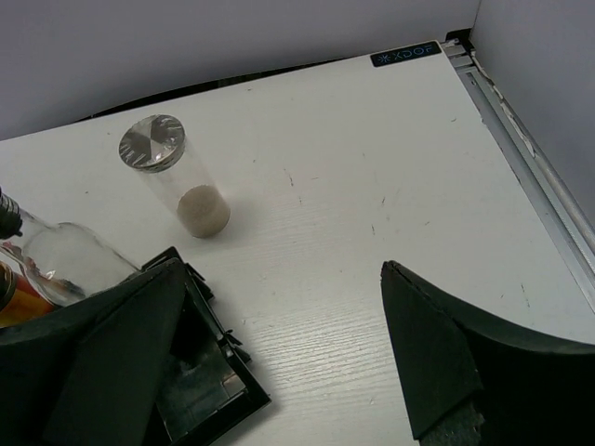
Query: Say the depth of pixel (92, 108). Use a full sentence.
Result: The depth of pixel (92, 108) is 66.6 centimeters.
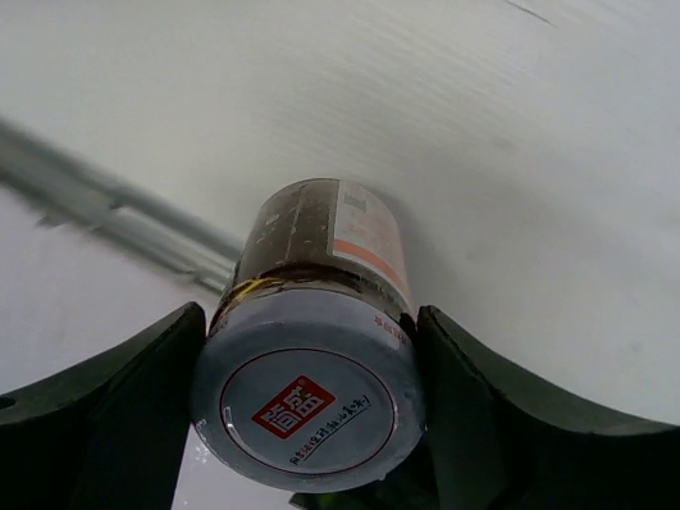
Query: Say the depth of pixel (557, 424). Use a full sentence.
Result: The depth of pixel (557, 424) is 6.2 centimeters.
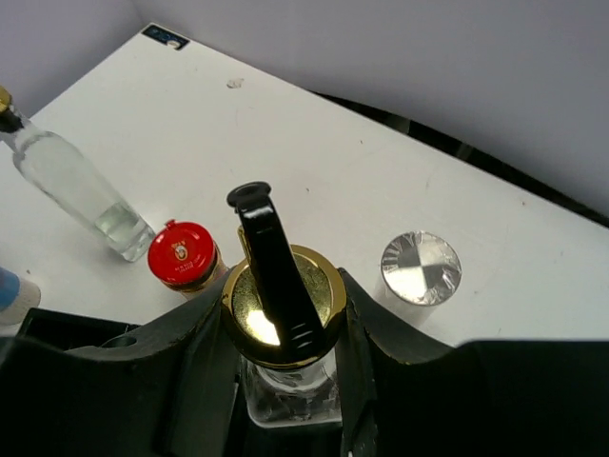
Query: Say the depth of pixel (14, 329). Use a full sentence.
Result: The depth of pixel (14, 329) is 47.6 centimeters.
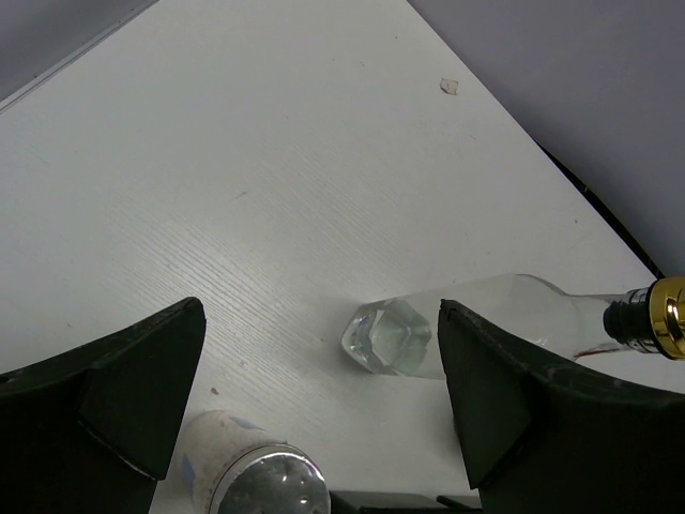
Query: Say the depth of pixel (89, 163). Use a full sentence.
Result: The depth of pixel (89, 163) is 32.4 centimeters.
